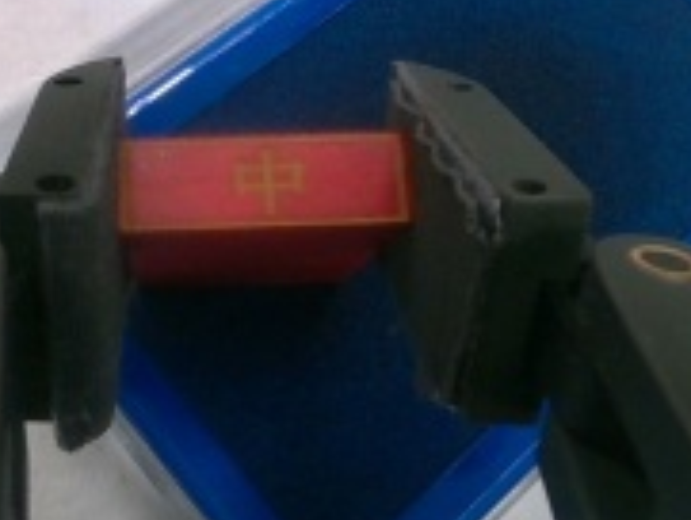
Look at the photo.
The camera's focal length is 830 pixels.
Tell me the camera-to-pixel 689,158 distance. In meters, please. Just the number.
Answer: 0.15
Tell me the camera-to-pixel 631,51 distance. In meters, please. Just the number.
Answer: 0.15
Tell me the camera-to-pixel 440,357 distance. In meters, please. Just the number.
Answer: 0.10
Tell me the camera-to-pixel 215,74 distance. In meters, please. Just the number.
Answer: 0.13
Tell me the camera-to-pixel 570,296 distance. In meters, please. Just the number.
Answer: 0.09
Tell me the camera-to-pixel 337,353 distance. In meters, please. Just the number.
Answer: 0.13
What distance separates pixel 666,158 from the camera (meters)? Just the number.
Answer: 0.15
